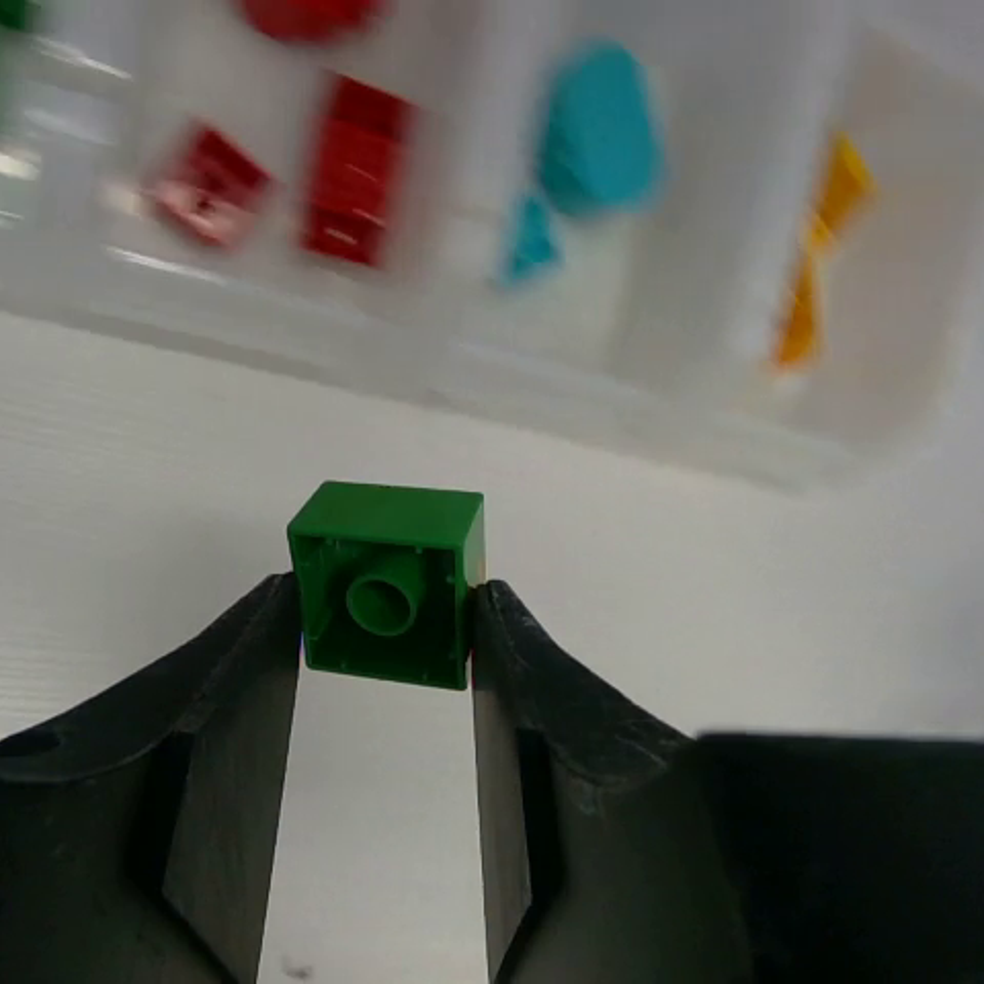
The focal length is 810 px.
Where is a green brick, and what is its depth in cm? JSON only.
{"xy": [388, 558], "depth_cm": 13.8}
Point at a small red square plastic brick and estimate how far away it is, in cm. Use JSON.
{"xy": [210, 193], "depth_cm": 28.7}
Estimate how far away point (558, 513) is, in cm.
37.7
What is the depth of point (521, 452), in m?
0.365
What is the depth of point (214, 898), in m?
0.087
